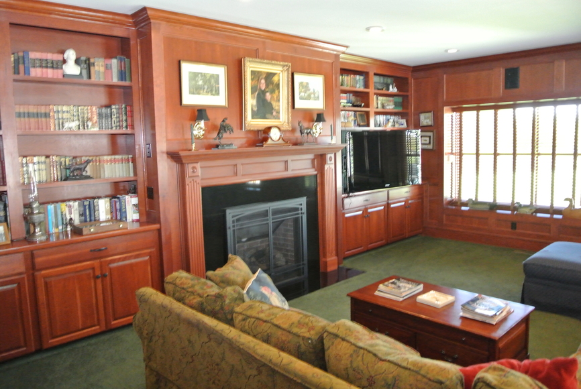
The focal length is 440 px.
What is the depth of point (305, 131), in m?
4.907
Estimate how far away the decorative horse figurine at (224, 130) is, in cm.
418.6
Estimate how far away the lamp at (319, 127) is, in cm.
513.0
